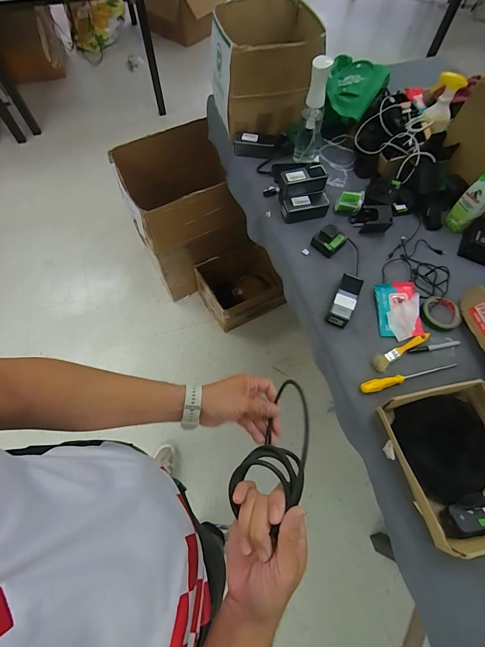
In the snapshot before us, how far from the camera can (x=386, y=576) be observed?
112.7 cm

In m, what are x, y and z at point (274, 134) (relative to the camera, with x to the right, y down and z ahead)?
(0.109, -0.635, 1.049)

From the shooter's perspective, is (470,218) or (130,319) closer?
(470,218)

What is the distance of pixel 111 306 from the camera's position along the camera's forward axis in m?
1.595

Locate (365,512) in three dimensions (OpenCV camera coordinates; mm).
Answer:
(480, 738, 1215)

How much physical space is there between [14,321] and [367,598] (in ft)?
6.285

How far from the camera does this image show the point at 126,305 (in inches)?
63.28

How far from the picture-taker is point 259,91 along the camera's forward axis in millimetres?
938

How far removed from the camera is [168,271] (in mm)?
1415

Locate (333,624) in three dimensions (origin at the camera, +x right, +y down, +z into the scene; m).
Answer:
(0.334, 1.104, 1.140)

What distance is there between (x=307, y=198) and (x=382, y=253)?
26.5 centimetres

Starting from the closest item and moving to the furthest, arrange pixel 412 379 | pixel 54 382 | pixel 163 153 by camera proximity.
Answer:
pixel 54 382 < pixel 412 379 < pixel 163 153

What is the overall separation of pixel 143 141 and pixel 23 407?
4.153ft

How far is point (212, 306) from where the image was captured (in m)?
1.437

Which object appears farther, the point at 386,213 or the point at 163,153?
the point at 163,153

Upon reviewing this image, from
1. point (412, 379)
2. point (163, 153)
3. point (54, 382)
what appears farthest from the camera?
point (163, 153)

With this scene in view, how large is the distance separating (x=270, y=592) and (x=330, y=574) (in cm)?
120.1

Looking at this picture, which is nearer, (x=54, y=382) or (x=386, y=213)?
(x=54, y=382)

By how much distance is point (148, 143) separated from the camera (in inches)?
50.60

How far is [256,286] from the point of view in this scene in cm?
164.6

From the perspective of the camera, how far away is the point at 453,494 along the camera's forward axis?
1.947 ft

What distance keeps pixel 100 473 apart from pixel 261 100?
3.532ft

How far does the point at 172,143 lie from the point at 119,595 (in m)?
1.476
